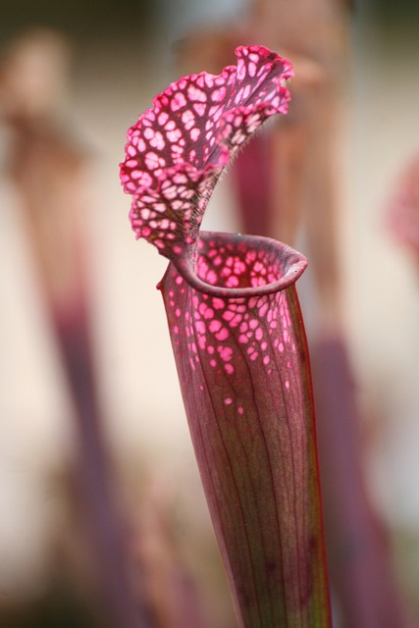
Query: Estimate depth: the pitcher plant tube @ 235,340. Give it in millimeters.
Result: The pitcher plant tube @ 235,340 sits about 325mm away.
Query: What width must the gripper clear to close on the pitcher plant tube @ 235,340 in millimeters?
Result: 39mm
